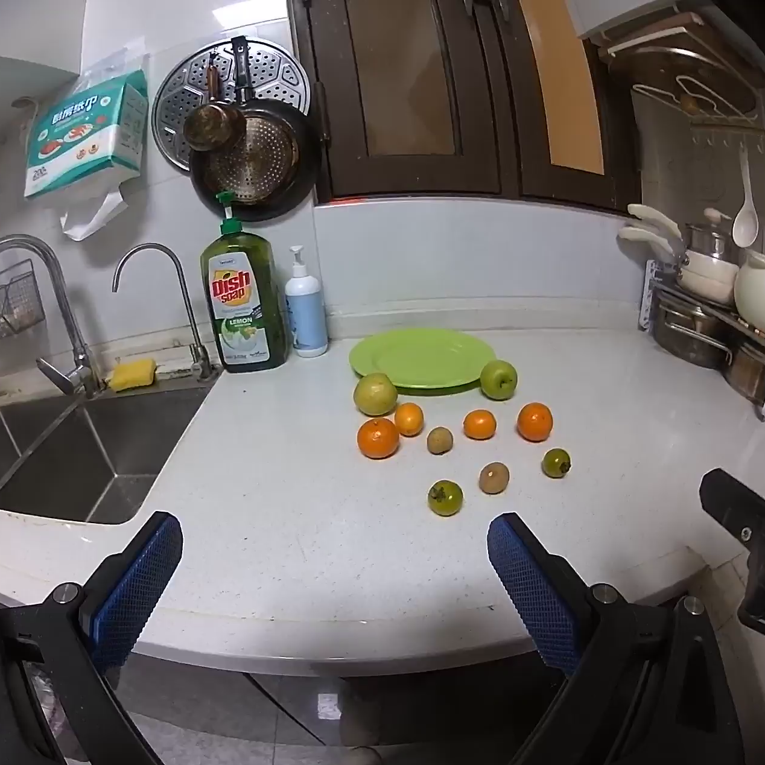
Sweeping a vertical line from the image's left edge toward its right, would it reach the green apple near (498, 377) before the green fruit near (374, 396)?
no
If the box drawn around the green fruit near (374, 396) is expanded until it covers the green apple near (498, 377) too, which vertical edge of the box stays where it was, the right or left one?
left
